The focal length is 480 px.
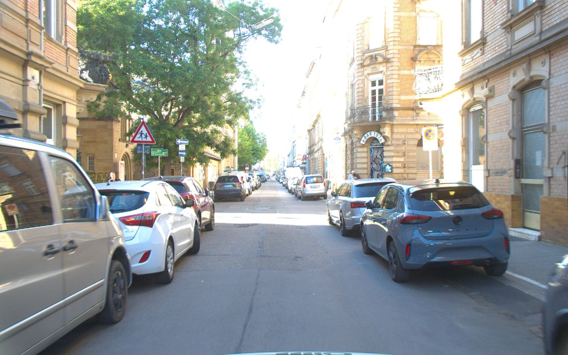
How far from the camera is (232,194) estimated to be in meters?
29.5

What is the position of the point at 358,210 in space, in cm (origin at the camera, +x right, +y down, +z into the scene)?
(176, 84, 1193)

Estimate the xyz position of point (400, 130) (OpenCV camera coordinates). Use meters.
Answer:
(6.92, -2.57, 29.55)

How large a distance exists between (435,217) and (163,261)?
3862mm

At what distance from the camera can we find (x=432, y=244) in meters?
6.75

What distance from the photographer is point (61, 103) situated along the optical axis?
46.5ft

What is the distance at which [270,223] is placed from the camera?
50.9ft

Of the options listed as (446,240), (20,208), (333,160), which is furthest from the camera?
(333,160)

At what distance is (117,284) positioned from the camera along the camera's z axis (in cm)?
500

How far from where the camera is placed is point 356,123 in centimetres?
3039

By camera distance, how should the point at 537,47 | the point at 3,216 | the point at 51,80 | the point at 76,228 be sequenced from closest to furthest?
the point at 3,216 < the point at 76,228 < the point at 537,47 < the point at 51,80

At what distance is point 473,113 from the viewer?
47.2ft

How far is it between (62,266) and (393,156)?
27174 mm

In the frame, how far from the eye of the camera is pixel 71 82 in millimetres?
14265

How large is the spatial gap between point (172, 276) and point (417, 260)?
3497 millimetres

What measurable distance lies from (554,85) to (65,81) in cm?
1283

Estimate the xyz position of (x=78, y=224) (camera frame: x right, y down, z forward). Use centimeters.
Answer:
(-181, 41, 412)

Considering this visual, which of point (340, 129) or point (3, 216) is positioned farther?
point (340, 129)

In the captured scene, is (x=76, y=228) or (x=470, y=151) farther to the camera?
(x=470, y=151)

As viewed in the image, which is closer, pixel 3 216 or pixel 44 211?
pixel 3 216

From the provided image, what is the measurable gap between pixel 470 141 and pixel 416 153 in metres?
15.4

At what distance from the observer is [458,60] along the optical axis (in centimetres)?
1484

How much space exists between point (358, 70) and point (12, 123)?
2922cm
